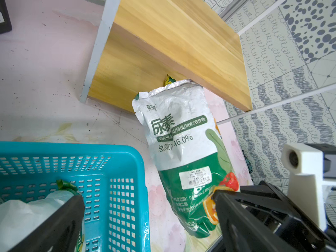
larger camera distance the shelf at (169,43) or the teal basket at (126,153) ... The teal basket.
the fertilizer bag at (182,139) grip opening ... 94 mm.
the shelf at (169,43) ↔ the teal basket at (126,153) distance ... 166 mm.
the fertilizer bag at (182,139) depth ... 182 mm.
